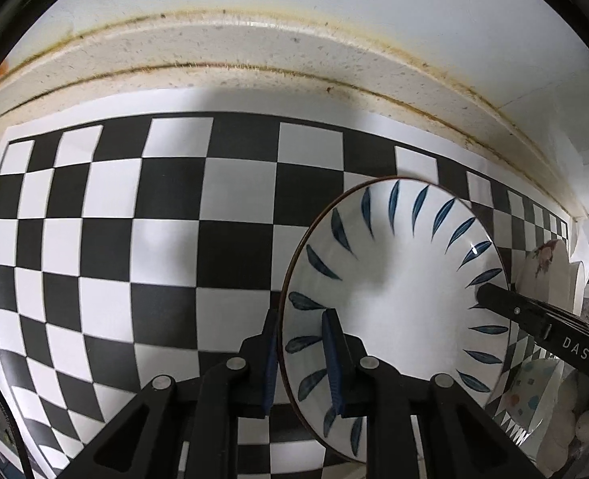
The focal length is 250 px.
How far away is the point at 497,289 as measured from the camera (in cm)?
13.7

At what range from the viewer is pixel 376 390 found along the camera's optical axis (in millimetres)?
61

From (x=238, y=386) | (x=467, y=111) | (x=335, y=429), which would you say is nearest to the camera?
(x=238, y=386)

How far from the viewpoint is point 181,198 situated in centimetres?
12.6

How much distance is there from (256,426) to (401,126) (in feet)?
0.779

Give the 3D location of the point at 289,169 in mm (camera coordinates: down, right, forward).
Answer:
(-41, -3, 140)

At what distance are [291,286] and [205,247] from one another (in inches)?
2.03

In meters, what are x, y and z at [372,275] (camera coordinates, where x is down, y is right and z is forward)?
(0.022, 0.049, 0.146)

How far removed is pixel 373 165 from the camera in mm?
152

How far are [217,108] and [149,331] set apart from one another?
140 millimetres

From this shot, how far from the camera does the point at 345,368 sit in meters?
0.074

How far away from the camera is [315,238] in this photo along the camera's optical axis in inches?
4.91

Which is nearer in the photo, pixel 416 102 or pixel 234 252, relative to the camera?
pixel 234 252

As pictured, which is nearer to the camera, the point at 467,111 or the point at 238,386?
the point at 238,386

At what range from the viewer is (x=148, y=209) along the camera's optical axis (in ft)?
0.397

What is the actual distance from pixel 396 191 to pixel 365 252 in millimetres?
43

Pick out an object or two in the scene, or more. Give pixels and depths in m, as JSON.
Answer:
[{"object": "black-and-white checkered mat", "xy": [97, 260], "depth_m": 0.111}, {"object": "stained speckled ledge", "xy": [298, 50], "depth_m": 0.130}]

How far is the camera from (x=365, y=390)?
65 mm
